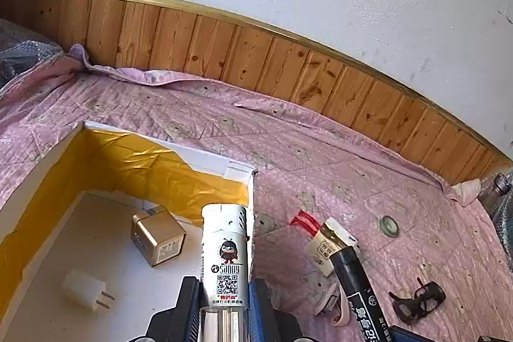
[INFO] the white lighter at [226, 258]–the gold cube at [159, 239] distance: 232 mm
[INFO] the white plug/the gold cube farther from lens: The gold cube
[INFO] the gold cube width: 58 mm
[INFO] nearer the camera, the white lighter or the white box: The white lighter
